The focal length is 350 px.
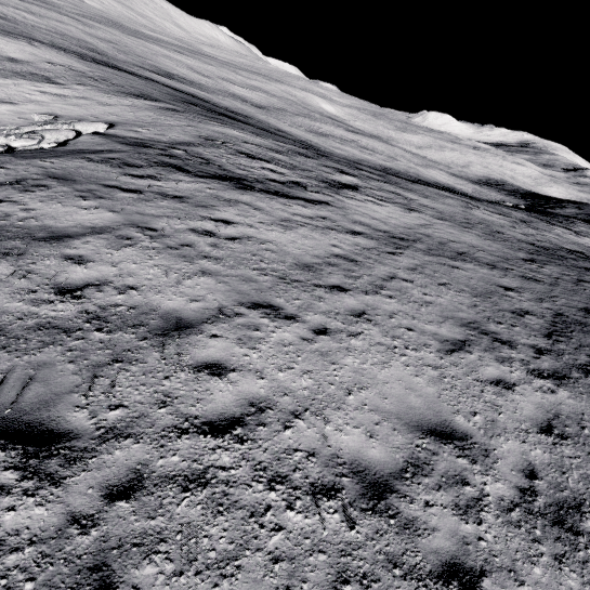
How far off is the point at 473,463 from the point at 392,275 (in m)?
5.84

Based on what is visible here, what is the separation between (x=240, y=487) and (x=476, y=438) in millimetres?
3946

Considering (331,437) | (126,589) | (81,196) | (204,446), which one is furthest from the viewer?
(81,196)

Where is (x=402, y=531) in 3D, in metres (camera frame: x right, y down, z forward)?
(1.33, 2.88, 4.38)

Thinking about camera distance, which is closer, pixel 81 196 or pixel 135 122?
pixel 81 196

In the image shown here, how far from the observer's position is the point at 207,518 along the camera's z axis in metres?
3.91

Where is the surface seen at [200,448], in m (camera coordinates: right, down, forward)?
(-1.20, 1.96, 4.64)

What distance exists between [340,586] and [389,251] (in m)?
9.77

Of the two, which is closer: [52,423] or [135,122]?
[52,423]

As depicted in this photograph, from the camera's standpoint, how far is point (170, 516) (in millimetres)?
3976

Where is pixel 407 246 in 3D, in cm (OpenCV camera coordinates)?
(432, -189, 1297)

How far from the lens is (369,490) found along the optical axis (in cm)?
469

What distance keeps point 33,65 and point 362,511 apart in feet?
120

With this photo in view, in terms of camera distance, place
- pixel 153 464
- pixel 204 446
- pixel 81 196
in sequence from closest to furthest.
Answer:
pixel 153 464
pixel 204 446
pixel 81 196

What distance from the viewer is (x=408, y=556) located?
4155mm

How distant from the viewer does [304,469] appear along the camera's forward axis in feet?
15.5

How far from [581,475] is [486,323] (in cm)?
420

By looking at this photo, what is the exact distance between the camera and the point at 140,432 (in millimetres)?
4634

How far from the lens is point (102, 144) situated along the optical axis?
14.6 meters

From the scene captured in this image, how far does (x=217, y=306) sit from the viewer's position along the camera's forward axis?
7.01 m

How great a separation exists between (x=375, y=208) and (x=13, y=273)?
1384 centimetres

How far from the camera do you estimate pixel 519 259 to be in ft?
51.0

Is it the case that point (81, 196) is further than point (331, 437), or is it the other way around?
point (81, 196)
